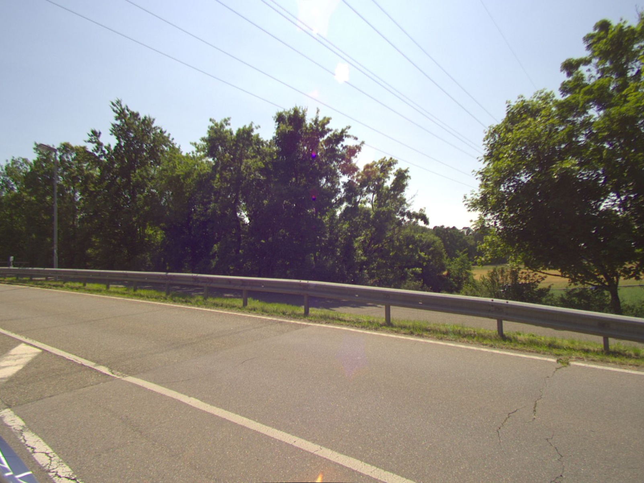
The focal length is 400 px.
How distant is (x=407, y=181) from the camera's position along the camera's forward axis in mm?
17462

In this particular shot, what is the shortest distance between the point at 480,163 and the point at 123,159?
75.6 feet

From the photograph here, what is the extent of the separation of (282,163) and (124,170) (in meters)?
14.6

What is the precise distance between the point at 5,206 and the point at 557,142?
4199 centimetres

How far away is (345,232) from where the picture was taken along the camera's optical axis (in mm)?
16326

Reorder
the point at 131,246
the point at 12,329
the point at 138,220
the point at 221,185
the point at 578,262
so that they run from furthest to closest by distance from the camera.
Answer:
the point at 131,246 > the point at 138,220 > the point at 221,185 > the point at 578,262 > the point at 12,329

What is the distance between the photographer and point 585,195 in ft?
39.3

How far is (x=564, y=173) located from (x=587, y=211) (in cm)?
180

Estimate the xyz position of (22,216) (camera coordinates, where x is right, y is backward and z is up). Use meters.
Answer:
(-22.79, -29.87, 1.88)

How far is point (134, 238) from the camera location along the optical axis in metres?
25.7

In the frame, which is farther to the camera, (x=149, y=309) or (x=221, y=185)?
(x=221, y=185)

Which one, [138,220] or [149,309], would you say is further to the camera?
[138,220]

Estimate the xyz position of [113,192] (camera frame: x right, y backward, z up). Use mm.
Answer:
(-14861, -28075, 3381)

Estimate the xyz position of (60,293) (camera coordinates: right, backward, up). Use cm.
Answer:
(-1022, -1541, -196)

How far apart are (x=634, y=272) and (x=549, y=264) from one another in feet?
7.00

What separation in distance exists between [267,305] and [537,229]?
8.25m

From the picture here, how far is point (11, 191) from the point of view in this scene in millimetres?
34936

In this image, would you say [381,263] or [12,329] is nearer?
[12,329]

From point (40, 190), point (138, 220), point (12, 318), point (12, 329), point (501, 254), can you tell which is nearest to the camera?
point (12, 329)

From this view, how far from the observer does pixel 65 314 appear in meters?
9.81

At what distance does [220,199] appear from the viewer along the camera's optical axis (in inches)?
744

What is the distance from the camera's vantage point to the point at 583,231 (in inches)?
431

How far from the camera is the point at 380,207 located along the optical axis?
16.7 metres
